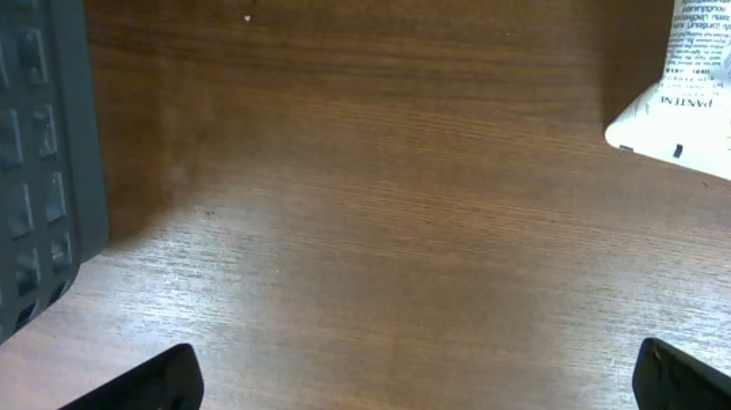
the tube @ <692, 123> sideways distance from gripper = Right by 12.8 centimeters
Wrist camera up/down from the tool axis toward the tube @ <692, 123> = Up
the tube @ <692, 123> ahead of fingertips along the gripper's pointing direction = 13.1 centimeters
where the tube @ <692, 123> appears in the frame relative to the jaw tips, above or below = Above
